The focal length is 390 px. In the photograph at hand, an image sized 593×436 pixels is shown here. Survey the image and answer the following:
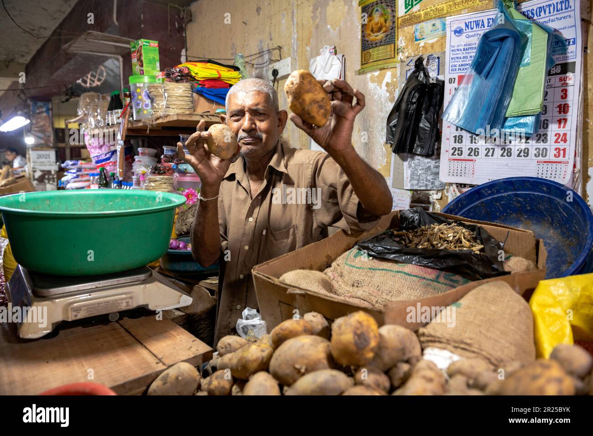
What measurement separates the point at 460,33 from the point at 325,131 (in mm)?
1545

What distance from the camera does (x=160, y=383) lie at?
1.11 metres

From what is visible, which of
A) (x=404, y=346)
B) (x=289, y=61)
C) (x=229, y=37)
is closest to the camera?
(x=404, y=346)

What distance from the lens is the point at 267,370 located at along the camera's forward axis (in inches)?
43.1

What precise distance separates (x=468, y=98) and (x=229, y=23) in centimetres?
332

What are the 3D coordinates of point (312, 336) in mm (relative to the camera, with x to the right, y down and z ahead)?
(44, 319, 1051)

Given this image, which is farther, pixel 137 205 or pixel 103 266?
pixel 137 205

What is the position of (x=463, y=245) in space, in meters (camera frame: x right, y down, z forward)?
(0.71, 0.12, 1.65)

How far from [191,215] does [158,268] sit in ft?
2.65

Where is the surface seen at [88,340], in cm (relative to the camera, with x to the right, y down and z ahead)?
(-72, 43, 135)

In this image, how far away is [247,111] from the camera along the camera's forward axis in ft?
7.27

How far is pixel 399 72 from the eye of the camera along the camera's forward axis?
2.88 m

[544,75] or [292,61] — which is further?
[292,61]

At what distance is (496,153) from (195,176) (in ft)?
9.08

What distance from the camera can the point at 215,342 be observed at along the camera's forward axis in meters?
2.43

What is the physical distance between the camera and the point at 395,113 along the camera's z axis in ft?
9.35

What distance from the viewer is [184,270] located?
3162 mm

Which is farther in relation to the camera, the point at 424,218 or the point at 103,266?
the point at 424,218

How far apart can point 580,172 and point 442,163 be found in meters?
0.78

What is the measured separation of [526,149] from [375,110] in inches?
48.0

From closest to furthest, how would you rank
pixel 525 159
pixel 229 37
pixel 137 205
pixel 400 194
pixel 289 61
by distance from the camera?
pixel 137 205, pixel 525 159, pixel 400 194, pixel 289 61, pixel 229 37

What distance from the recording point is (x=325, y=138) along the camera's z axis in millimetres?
1555

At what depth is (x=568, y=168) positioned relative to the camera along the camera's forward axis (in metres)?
2.08
